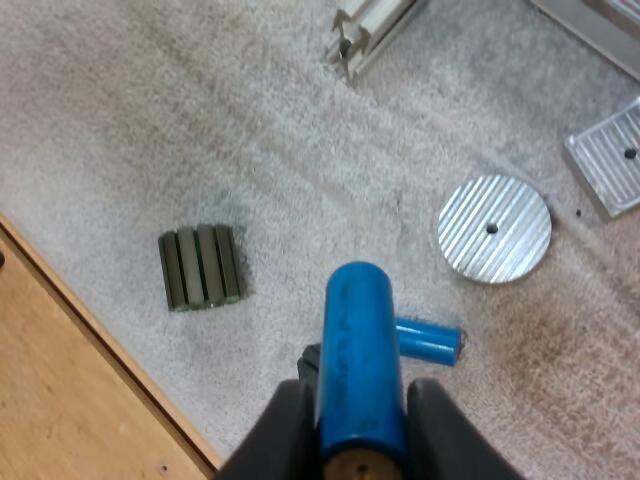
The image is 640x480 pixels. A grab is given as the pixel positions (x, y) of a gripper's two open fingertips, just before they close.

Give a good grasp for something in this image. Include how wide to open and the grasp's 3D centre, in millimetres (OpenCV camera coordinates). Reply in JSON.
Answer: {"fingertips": [[152, 270], [276, 266]], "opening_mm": 78, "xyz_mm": [-64, 10, 339]}

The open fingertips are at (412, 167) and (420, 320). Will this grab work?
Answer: No

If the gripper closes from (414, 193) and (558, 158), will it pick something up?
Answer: No

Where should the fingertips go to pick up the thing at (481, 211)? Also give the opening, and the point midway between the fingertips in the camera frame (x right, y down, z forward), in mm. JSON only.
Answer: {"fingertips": [[428, 266], [567, 197]], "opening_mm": 71, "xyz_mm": [80, -8, 292]}

